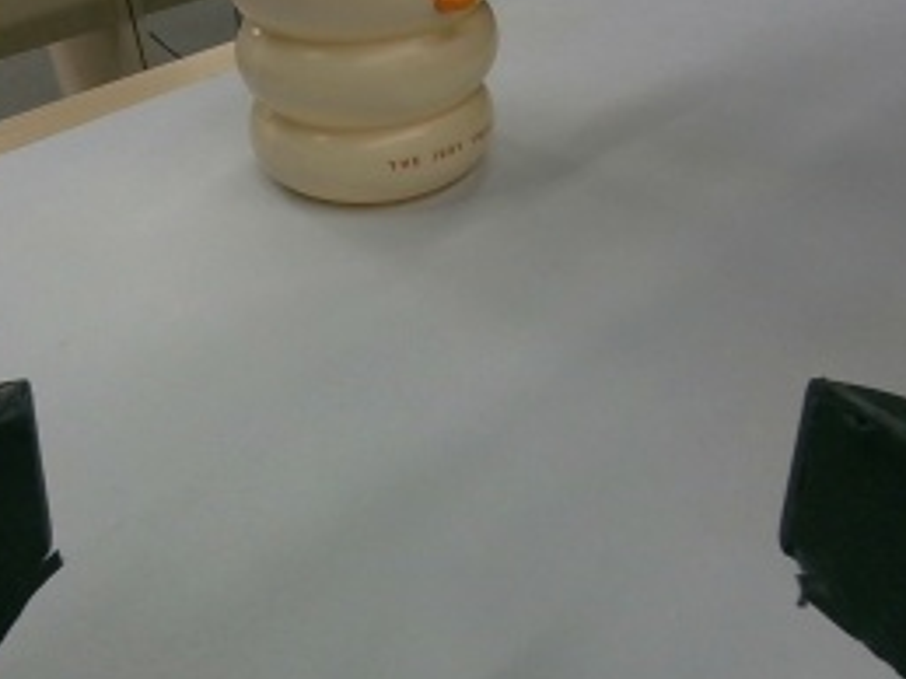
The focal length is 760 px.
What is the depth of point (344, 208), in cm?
30.8
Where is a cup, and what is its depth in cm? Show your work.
Pixel: (372, 64)
Endpoints: (239, 68), (487, 68)
Apparent span = 487 − 239 = 248 px
Actual span ≈ 9.3 cm
Depth = focal length × actual span ÷ apparent span = 760 × 9.3 ÷ 248 = 28.5 cm
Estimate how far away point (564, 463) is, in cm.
20.3
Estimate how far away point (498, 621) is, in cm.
17.0
